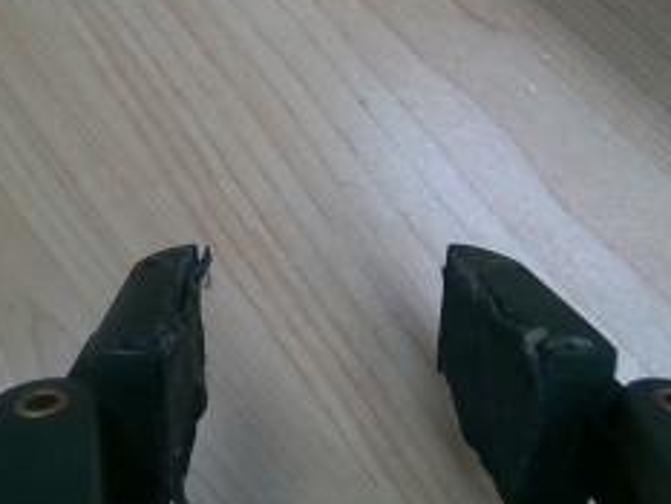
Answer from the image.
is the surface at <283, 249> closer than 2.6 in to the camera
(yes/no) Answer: No
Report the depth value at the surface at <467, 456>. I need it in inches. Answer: ~5 in
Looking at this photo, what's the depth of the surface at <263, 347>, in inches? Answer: ~5 in
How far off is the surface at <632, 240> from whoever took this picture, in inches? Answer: ~5 in
